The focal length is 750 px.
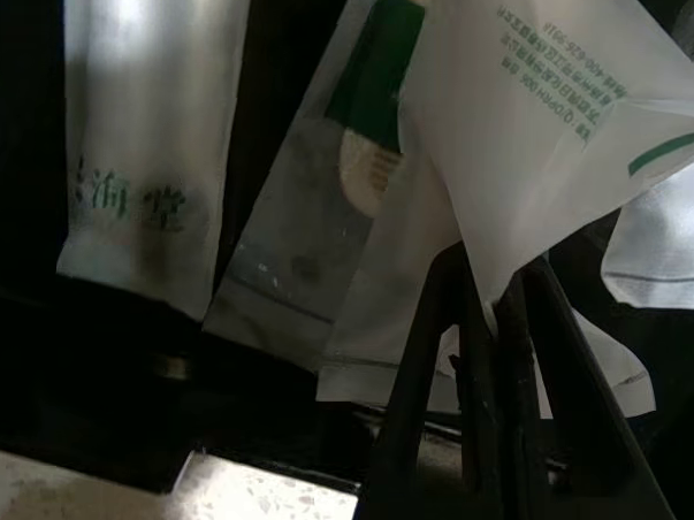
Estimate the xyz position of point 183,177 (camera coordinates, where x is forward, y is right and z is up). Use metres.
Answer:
(0.150, -0.031, 0.016)

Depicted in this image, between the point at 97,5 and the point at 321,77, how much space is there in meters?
0.042

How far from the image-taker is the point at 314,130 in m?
0.156

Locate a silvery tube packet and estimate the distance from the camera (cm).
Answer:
[147,96], 14.4 cm

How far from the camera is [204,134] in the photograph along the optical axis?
0.148 meters

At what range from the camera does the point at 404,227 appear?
0.437 ft

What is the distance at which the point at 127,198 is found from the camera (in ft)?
0.496

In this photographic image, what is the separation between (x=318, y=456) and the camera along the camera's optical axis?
175 mm

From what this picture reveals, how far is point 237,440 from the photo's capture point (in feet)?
0.564

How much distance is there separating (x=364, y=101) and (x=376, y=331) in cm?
4.6

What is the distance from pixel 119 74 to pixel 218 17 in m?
0.021

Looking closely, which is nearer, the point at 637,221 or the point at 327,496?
the point at 637,221

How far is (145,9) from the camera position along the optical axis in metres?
0.139

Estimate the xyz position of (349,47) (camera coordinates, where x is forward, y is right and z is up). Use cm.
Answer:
(14.8, 0.1, 4.1)

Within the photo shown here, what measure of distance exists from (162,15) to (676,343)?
0.137 metres

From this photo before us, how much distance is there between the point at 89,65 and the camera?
147 millimetres

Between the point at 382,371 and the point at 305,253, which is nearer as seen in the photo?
the point at 382,371

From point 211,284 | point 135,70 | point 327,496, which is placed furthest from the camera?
point 327,496

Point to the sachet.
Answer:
[551, 108]
